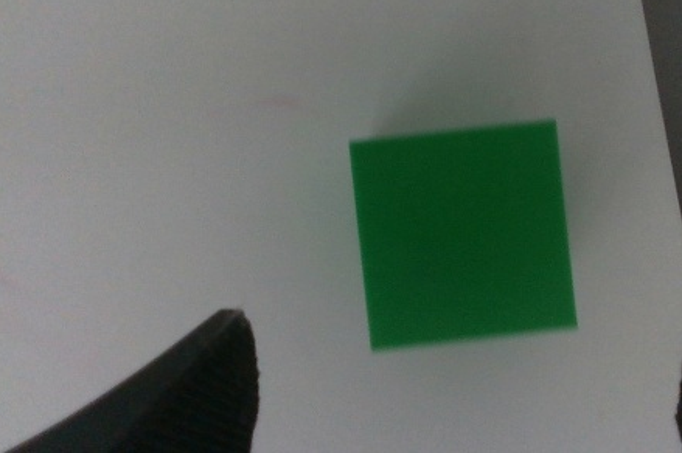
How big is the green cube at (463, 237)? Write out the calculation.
Real size ≈ 4.8 cm
Edges: (452, 132), (474, 337)
Apparent size = √((474 - 452)² + (337 - 132)²) = 206 px
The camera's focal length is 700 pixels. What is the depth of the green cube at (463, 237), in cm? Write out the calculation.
Distance from the camera = focal length · real size / apparent size = 700 · 4.8 / 206 = 16.3 cm
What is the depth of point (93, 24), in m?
0.210
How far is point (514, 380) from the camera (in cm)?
21.2
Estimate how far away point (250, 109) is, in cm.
21.1
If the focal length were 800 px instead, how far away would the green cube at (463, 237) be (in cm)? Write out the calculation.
Distance from the camera = focal length · real size / apparent size = 800 · 4.8 / 206 = 18.6 cm
